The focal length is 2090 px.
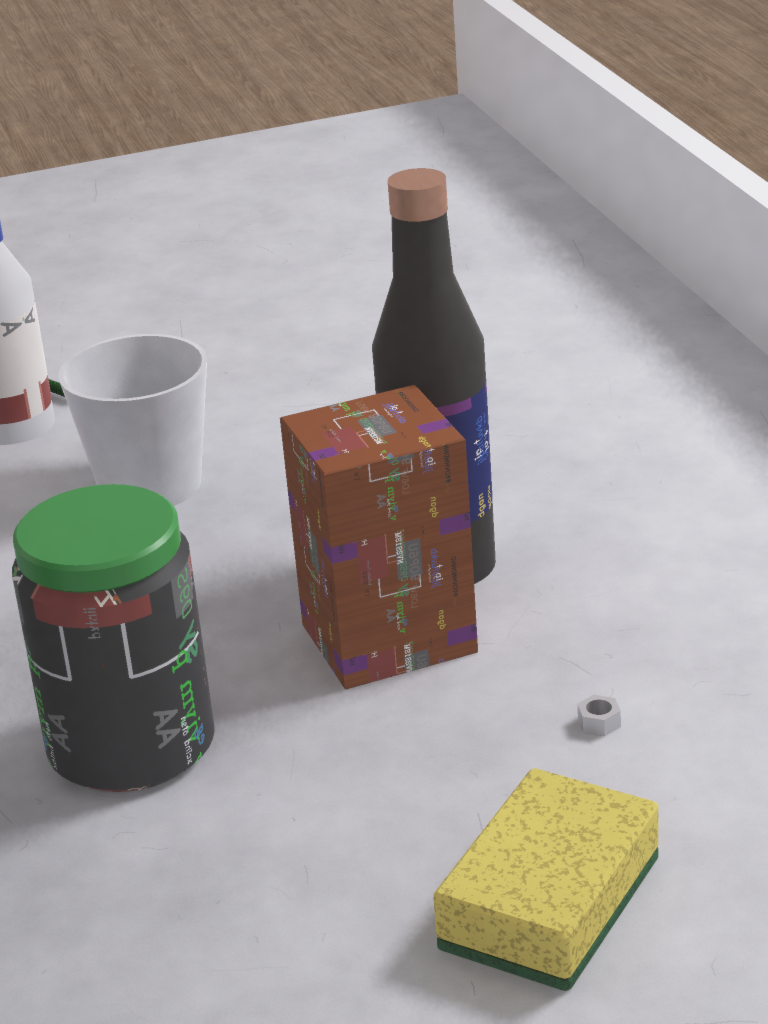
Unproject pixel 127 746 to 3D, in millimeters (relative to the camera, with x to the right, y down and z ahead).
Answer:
(-123, 112, 1003)

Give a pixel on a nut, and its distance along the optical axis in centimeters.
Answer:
(599, 715), 103.2 centimeters

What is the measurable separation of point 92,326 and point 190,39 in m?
3.302

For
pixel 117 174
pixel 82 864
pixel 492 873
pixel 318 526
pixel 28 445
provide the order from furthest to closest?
pixel 117 174, pixel 28 445, pixel 318 526, pixel 82 864, pixel 492 873

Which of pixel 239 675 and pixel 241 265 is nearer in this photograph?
pixel 239 675

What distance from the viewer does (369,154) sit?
174.6cm

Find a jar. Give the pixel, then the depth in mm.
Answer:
(113, 637), 971 mm

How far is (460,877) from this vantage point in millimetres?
902

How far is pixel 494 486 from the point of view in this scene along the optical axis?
1254 mm

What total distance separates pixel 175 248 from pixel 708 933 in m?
0.850

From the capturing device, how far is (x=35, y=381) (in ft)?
4.383

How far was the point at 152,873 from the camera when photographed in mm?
969

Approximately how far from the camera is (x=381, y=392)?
3.652 feet

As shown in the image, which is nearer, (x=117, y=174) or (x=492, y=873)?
(x=492, y=873)

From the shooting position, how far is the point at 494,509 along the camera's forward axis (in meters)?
1.231

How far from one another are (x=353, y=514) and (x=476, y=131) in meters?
0.813

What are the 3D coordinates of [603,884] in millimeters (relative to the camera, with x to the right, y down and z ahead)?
(94, 159, 894)

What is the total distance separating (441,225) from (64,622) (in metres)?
0.285

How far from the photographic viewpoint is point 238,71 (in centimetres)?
444.0
